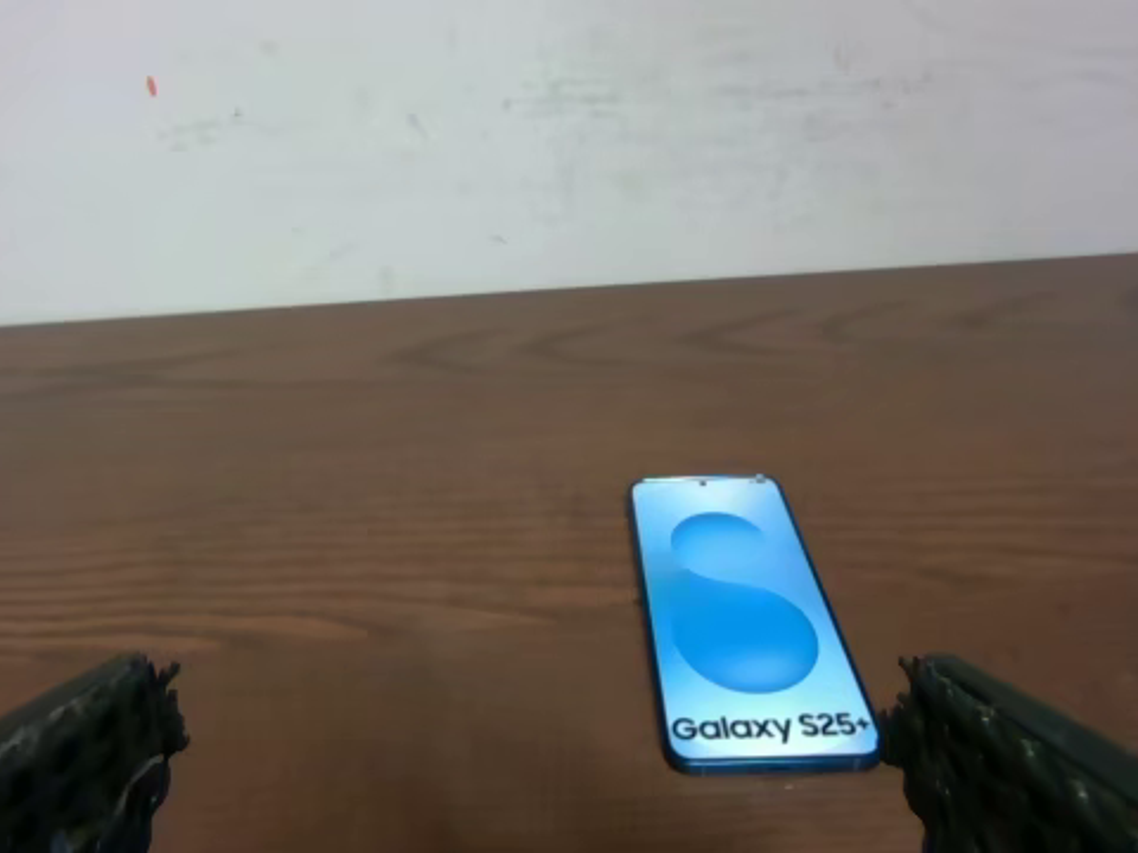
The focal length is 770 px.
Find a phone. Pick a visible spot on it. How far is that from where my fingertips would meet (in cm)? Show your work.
Where the fingertips would meet: pixel (517, 700), depth ≈ 9.5 cm
Phone: pixel (764, 709), depth ≈ 27.2 cm
Ahead = object depth - fingertip depth = 27.2 - 9.5 = 17.7 cm
Right of the fingertips ≈ 8.6 cm
Down from the fingertips ≈ 6.6 cm
Total distance = √(ahead² + right² + down²) = √(17.7² + 8.6² + 6.6²) = 20.8 cm
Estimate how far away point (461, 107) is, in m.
0.544
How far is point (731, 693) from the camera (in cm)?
27.8
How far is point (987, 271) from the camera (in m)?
0.619
